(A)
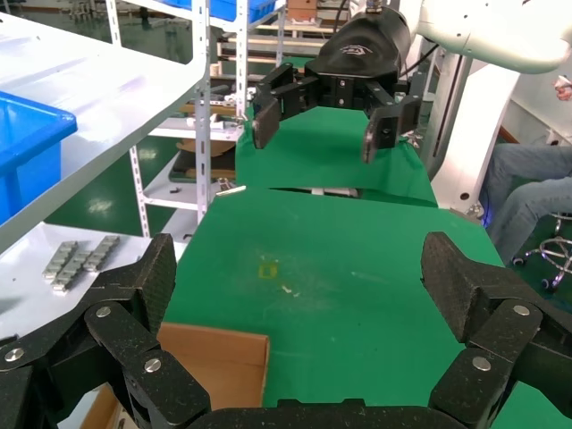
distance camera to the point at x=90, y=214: 205 centimeters
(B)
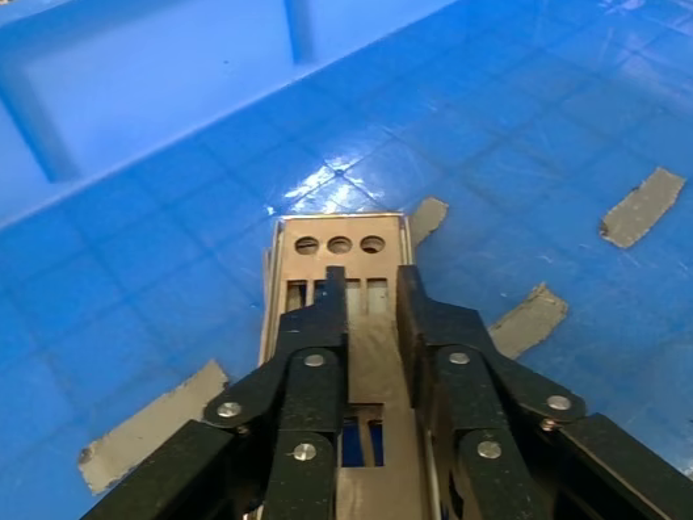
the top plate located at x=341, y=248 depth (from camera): 19 centimeters
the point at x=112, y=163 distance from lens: 23 centimeters
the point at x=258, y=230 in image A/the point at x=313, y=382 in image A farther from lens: the point at x=258, y=230 in image A
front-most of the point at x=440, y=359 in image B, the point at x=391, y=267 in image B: the point at x=440, y=359 in image B
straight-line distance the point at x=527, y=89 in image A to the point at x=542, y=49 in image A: 310 centimeters
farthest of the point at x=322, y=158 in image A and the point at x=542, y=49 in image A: the point at x=322, y=158 in image A
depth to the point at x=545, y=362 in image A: 10 centimeters
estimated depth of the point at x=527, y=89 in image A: 313 centimeters
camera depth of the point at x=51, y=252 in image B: 20 centimeters
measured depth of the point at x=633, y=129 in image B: 24 centimeters
